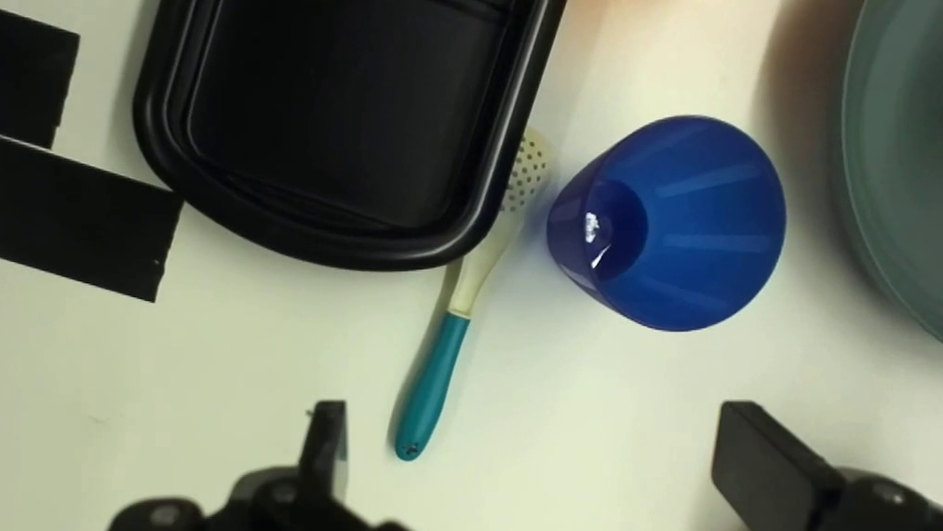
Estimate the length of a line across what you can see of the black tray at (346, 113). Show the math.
Actual size ≈ 15.7 cm
Edges: (137, 135), (522, 135)
Apparent size = 522 - 137 = 385 px
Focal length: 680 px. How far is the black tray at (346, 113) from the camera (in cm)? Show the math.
Distance = focal length * actual size / apparent size = 680 * 15.7 / 385 = 27.7 cm
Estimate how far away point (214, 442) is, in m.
0.324
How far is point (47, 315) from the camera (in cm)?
30.5
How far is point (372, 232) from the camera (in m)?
0.293
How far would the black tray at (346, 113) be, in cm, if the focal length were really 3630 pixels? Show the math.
Distance = focal length * actual size / apparent size = 3630 * 15.7 / 385 = 148.0 cm
